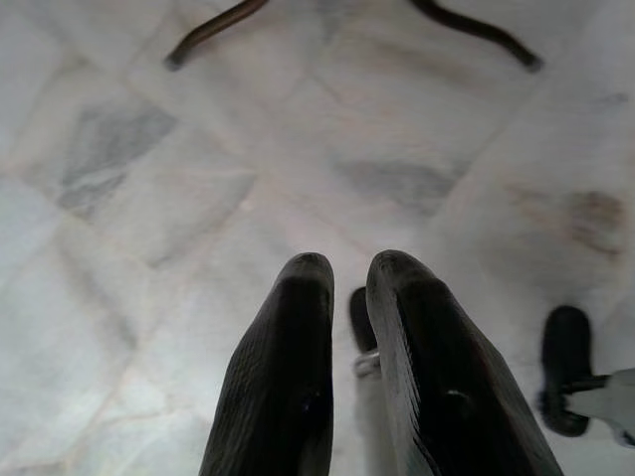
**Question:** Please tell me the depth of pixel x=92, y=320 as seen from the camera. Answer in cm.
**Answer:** The camera is 71.2 centimetres from pixel x=92, y=320.

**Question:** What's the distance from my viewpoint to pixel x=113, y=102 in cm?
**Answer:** Around 80.1 centimetres.

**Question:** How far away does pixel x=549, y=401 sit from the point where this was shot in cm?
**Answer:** Close to 61.8 centimetres.

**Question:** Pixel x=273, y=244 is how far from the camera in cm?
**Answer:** It's 69.5 centimetres away.

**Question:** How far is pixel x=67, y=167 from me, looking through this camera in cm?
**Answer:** Somewhere near 77.3 centimetres.

